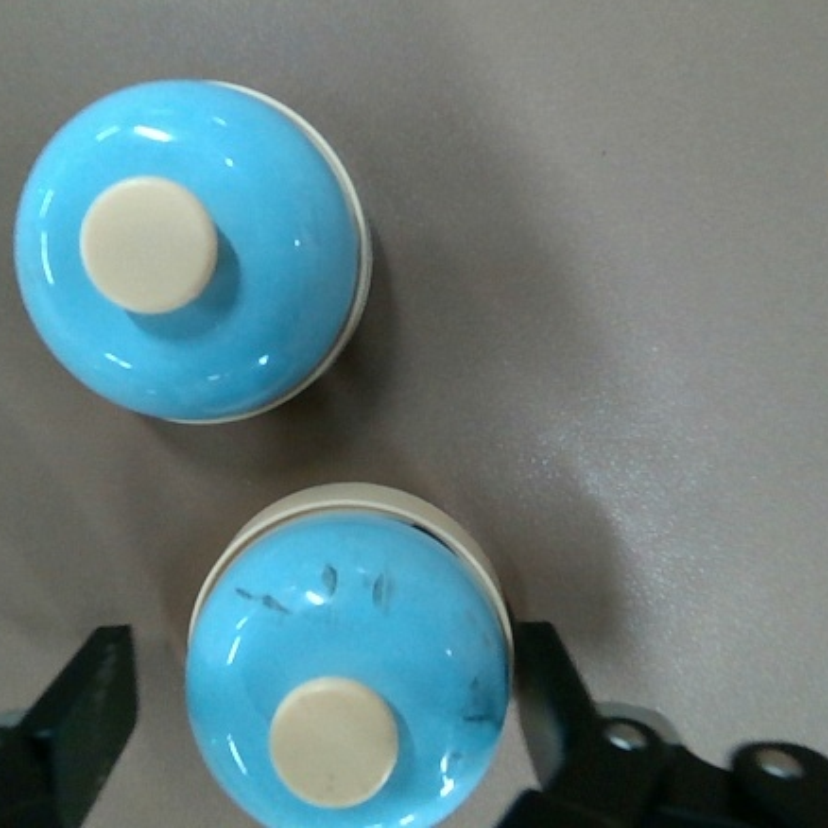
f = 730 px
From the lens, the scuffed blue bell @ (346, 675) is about 4.4 in away.
